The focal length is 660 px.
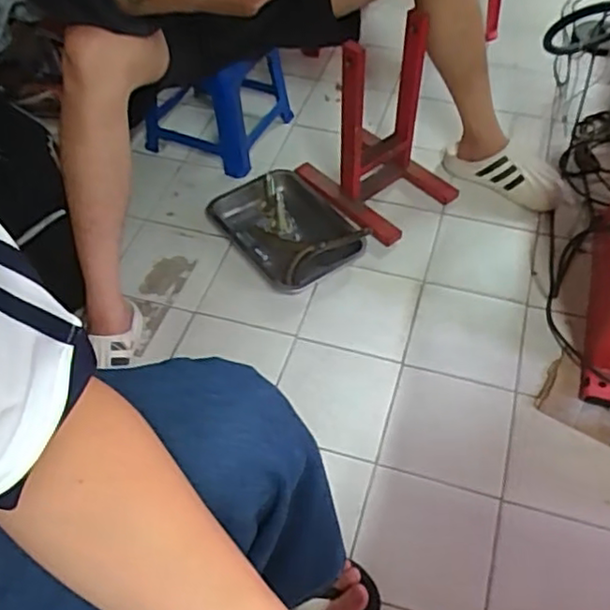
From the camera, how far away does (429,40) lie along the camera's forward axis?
1143mm

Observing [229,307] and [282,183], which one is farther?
[282,183]

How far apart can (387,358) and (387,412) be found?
0.331ft

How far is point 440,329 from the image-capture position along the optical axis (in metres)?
1.17

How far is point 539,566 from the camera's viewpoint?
92.9cm

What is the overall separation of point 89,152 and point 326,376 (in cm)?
51.7

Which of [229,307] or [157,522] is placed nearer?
[157,522]

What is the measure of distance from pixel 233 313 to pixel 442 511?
48.7 cm

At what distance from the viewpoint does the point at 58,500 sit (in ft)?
1.23

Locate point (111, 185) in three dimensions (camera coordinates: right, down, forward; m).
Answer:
(-0.279, -0.173, 0.961)

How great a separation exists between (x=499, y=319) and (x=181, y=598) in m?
0.94

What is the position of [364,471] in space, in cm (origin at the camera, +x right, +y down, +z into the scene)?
(9.2, 26.0, 102.4)

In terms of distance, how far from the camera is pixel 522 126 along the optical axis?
1484 millimetres

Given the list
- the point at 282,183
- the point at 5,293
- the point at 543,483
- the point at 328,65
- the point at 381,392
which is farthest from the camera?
the point at 328,65

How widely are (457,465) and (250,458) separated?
63.5 cm

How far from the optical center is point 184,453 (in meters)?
0.46

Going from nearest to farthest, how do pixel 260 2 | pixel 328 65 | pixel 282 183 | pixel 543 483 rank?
pixel 260 2
pixel 543 483
pixel 282 183
pixel 328 65

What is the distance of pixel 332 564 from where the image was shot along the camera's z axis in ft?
2.47

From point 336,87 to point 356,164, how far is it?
321 mm

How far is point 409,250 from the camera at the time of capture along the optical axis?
1261 mm

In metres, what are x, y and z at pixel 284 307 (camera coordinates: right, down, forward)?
(-0.037, 0.005, 1.187)

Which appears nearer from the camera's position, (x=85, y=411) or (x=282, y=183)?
(x=85, y=411)

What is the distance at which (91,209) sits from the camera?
3.184ft
